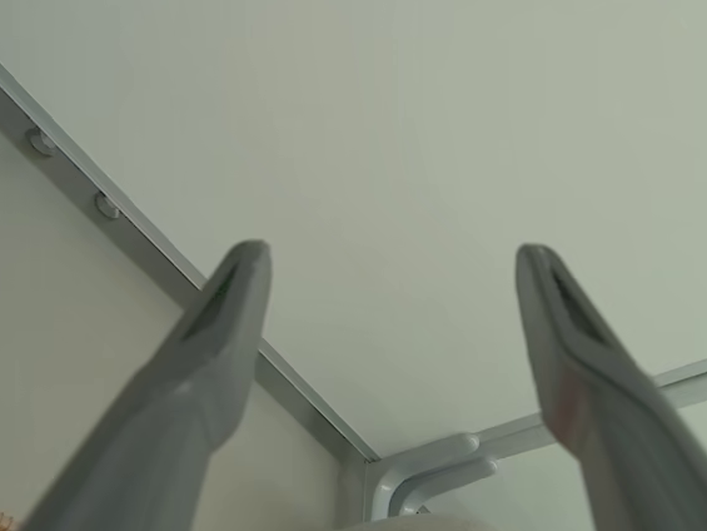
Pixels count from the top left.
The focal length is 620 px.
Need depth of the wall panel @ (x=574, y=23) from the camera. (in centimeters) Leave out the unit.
53.3
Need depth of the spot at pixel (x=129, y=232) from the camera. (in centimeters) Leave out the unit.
80.3
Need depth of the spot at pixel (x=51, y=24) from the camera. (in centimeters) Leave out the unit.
57.6
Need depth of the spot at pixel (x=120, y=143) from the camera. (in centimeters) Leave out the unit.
65.6
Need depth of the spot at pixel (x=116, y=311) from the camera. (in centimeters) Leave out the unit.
73.6
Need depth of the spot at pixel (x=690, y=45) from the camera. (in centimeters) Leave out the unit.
53.4
